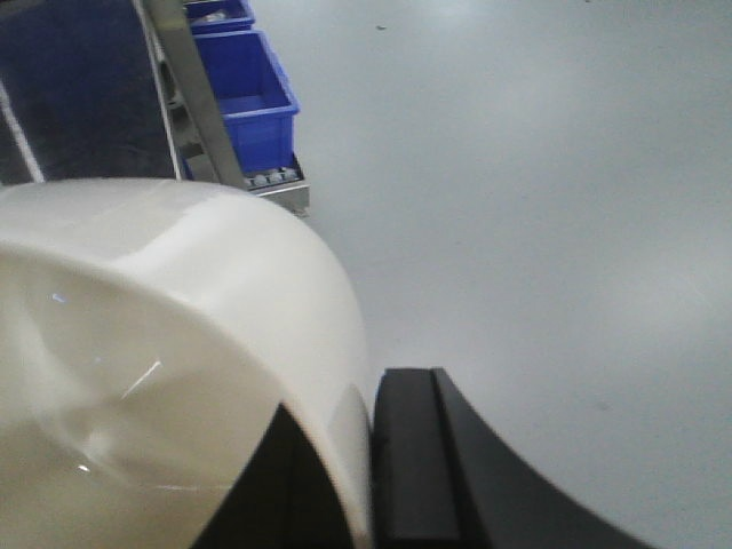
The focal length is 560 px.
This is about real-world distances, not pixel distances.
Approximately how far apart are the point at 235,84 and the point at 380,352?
2.865 ft

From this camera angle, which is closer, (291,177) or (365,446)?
(365,446)

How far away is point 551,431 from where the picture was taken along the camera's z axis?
3.569 ft

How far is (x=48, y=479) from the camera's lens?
0.546 feet

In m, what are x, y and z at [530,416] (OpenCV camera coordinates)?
(0.327, 0.323, 1.110)

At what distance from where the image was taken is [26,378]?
16.2 cm

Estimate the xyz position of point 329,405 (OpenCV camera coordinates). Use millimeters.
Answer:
(-6, 25, 92)

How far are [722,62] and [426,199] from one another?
993 mm

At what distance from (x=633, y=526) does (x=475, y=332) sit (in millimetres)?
455

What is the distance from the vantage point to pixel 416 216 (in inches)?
56.69

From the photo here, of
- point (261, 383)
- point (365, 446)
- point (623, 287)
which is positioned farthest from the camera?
point (623, 287)

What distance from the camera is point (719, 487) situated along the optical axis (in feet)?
3.277

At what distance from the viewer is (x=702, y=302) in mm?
1206

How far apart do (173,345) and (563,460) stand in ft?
3.463

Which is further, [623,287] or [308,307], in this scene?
[623,287]

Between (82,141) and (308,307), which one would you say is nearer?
(308,307)

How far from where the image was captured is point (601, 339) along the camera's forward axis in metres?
1.187

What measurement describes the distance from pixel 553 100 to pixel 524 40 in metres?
0.302

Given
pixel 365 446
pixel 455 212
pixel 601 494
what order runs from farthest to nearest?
pixel 455 212 → pixel 601 494 → pixel 365 446

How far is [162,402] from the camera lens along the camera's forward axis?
0.166 metres

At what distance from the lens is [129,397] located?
169 millimetres

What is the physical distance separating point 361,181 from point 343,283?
1425mm

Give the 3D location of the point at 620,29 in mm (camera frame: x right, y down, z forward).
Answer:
(813, -712, 1794)
